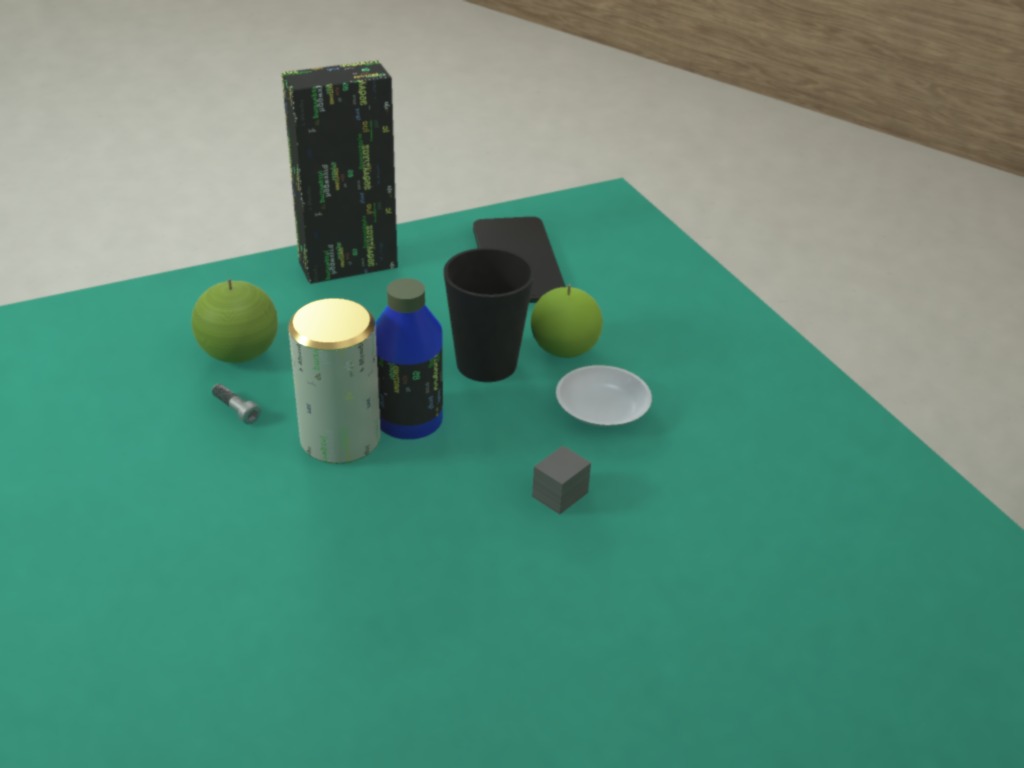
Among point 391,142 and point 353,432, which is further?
point 391,142

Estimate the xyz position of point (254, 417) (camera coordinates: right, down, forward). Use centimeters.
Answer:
(-21.7, 2.8, 98.3)

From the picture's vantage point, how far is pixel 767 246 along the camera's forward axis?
9.442 feet

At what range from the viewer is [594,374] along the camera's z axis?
1034 mm

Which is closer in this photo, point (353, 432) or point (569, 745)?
point (569, 745)

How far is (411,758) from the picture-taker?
73.2cm

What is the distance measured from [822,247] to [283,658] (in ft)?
7.699

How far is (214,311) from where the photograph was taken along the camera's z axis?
1005 mm

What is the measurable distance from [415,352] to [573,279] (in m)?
0.304

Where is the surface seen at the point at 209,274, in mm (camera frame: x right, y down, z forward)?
(-302, -109, 1163)

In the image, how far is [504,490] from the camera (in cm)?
92.9

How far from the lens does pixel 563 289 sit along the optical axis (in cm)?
105.4

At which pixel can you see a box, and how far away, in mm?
(342,169), 1094 mm

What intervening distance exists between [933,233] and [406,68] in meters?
1.687

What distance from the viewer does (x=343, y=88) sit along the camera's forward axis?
1.046 meters

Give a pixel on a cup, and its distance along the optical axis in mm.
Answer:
[488,317], 985 mm

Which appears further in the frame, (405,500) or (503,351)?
(503,351)

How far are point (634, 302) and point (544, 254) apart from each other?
0.114m

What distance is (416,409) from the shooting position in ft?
3.133
